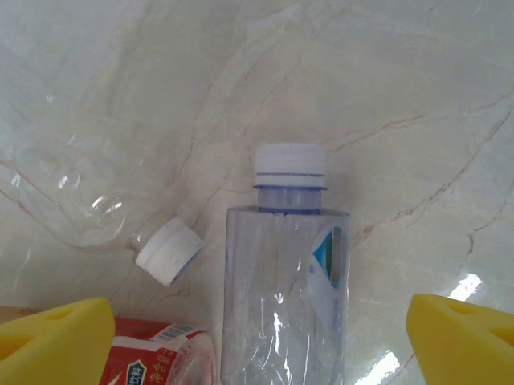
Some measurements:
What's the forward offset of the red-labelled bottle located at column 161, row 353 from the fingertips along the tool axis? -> 2 centimetres
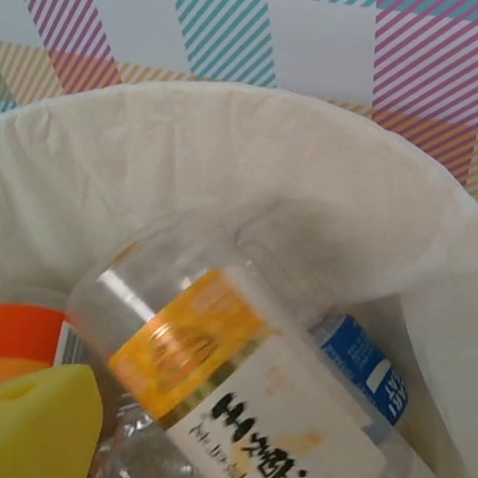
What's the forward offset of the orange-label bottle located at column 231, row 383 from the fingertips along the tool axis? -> 5 centimetres
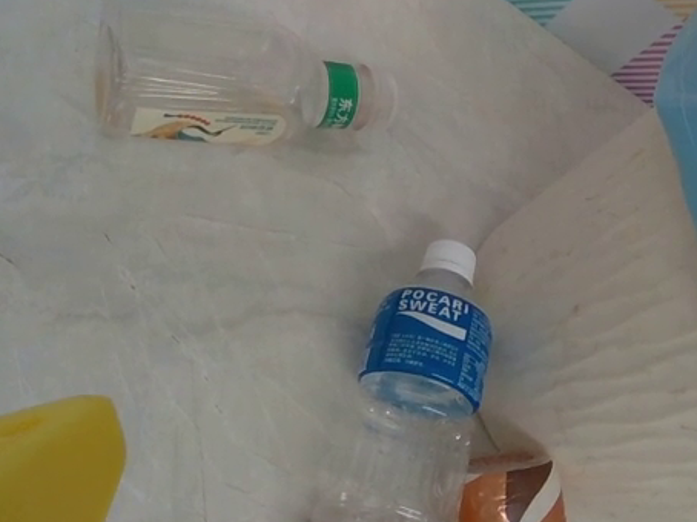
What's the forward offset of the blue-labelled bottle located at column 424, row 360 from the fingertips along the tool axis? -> 16 centimetres
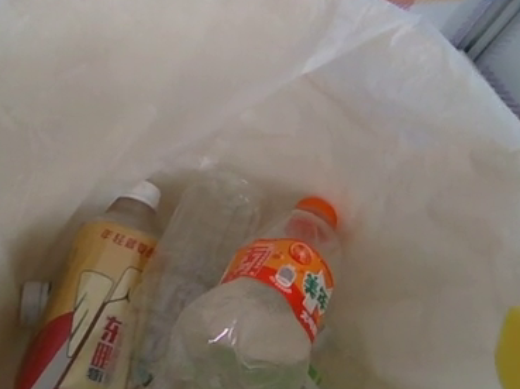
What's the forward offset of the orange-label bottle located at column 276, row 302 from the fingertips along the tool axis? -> 13 centimetres
